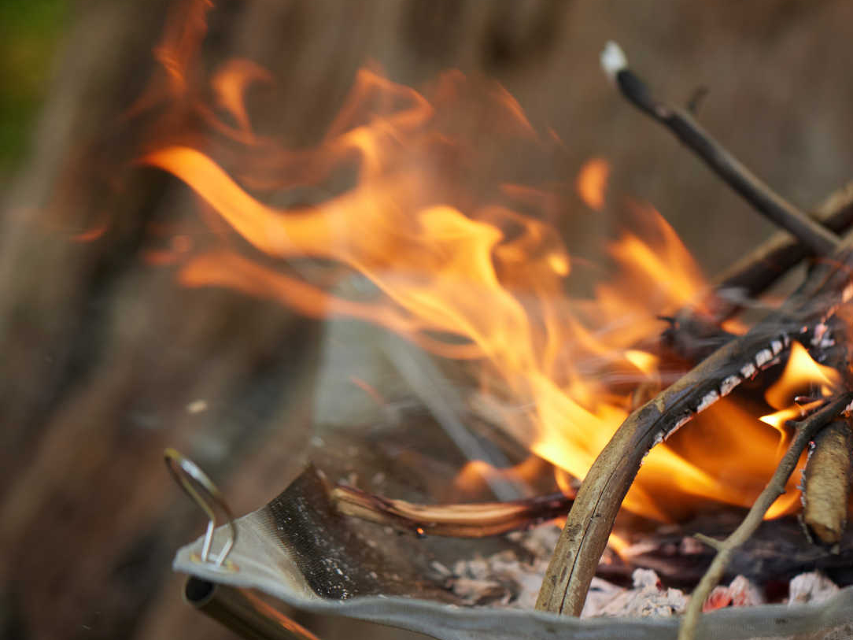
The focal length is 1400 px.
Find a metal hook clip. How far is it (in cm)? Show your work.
Position in the image: (204, 501)
Edge pixels: (175, 447), (234, 567)
Apparent size = √((234 - 175)² + (567 - 447)²) = 134 px
True size ≈ 4.3 cm
Distance = focal length · true size / apparent size = 1400 · 4.3 / 134 = 44.9 cm
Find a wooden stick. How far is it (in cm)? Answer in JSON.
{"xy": [747, 532], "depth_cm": 42.5}
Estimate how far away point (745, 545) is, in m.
0.52
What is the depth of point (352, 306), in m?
0.67
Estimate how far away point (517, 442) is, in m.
0.65
